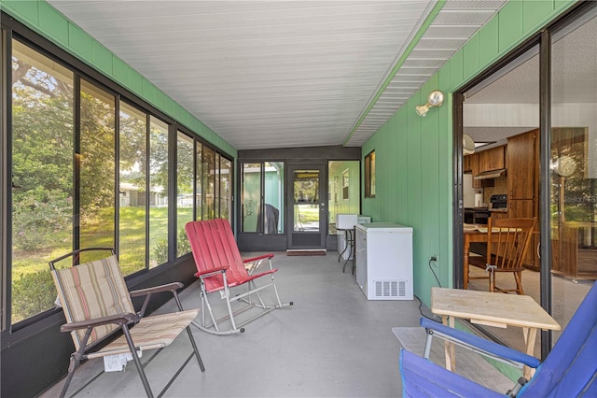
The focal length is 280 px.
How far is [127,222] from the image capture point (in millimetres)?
2877

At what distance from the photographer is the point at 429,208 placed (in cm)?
317

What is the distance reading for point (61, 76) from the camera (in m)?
2.08

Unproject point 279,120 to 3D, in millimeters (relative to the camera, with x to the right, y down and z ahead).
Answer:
(-327, -1332, 4793)

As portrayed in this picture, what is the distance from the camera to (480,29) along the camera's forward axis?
7.23 feet

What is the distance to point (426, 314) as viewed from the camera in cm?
303

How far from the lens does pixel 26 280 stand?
1806mm

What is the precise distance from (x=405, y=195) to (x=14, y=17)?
13.2ft

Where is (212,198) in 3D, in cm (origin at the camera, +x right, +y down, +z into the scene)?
(-164, -1, 531)

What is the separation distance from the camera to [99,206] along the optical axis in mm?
2471

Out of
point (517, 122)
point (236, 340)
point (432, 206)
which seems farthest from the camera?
point (517, 122)

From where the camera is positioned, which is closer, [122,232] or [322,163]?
[122,232]

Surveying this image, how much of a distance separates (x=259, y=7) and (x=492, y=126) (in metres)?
4.49

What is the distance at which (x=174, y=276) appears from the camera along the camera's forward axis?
145 inches

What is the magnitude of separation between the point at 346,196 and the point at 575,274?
6.33 m

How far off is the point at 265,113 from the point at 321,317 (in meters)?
3.03

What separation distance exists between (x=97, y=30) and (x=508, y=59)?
10.2 ft

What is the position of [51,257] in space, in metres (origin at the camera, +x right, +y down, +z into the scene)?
(-1.78, 0.42, 2.02)

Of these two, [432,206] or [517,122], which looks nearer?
[432,206]

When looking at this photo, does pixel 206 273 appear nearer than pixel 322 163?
Yes

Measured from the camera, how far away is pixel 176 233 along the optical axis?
378 cm

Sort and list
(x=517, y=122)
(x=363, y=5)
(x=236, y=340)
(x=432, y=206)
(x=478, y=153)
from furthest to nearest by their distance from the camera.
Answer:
1. (x=478, y=153)
2. (x=517, y=122)
3. (x=432, y=206)
4. (x=236, y=340)
5. (x=363, y=5)

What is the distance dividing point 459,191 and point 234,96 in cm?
283
